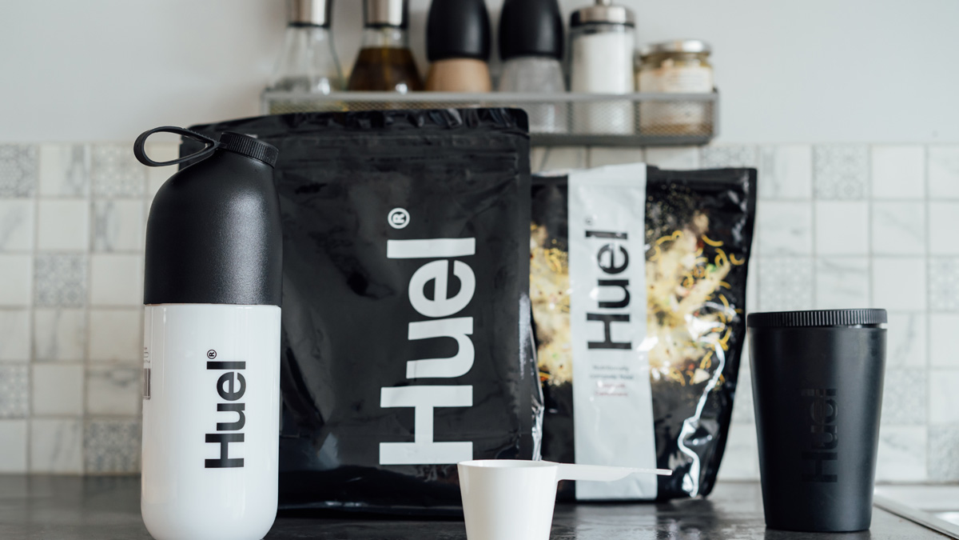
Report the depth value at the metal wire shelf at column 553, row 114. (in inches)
39.6 in

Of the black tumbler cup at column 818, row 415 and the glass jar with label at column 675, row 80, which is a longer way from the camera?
the glass jar with label

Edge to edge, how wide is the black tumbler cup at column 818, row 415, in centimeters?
7.9 cm

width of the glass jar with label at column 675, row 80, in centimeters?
7.1 cm

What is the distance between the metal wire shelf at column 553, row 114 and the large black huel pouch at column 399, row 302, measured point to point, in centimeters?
32.6 cm

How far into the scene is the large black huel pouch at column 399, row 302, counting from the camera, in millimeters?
760 mm

